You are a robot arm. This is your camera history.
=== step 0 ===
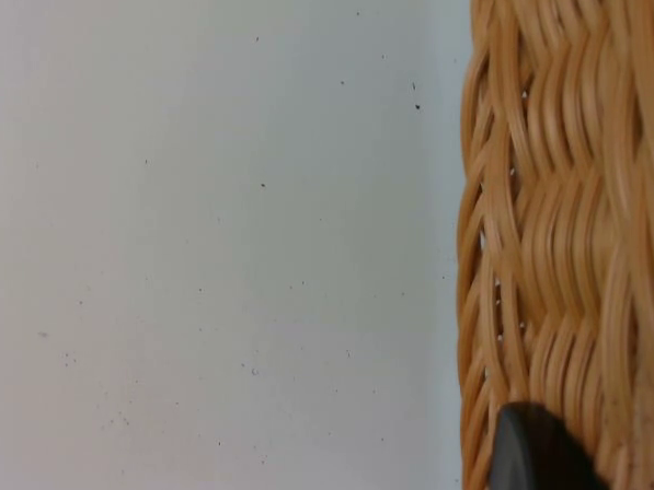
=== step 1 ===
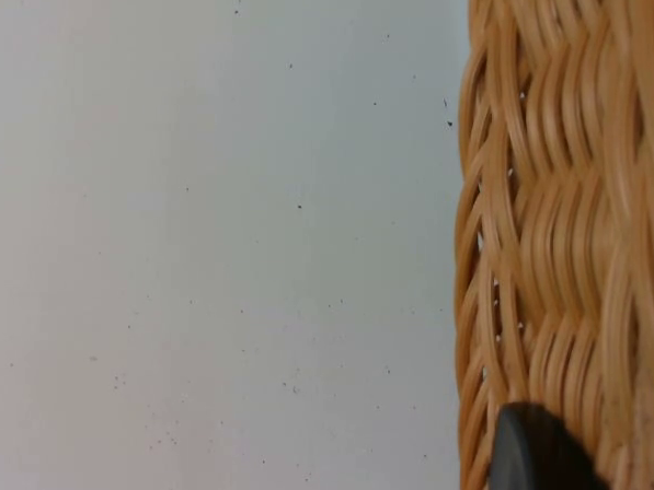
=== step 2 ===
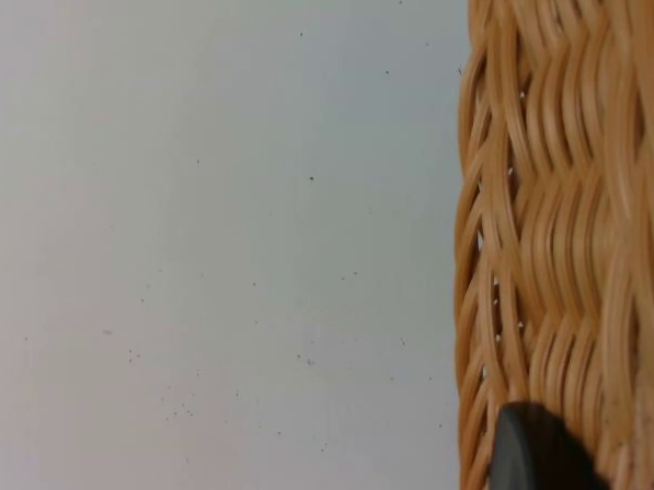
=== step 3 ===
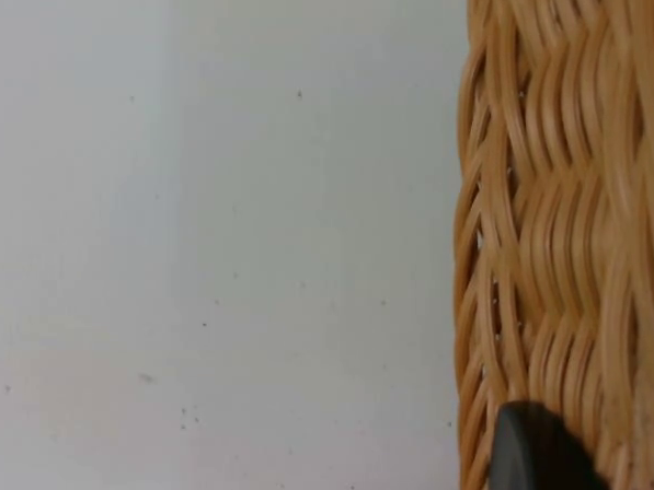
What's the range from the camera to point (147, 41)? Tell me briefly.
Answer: About 6.4 inches from the camera.
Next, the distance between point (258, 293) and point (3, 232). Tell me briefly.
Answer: Approximately 2.3 inches.
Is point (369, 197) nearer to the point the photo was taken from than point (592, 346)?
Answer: No.
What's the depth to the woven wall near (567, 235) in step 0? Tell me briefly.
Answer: Looks like 4.1 inches.
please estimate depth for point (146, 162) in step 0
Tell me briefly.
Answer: It's about 11.0 inches away.
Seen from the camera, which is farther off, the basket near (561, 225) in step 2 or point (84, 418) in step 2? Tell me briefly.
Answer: It's point (84, 418) in step 2.
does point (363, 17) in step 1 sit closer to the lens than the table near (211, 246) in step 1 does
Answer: No.
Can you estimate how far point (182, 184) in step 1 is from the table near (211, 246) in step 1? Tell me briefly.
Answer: Roughly 1.2 inches in a straight line.
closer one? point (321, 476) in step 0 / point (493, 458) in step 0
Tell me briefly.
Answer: The closer one is point (493, 458) in step 0.
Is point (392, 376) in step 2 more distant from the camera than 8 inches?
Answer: Yes.
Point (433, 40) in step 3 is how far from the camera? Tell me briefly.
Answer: That's 7.4 inches.
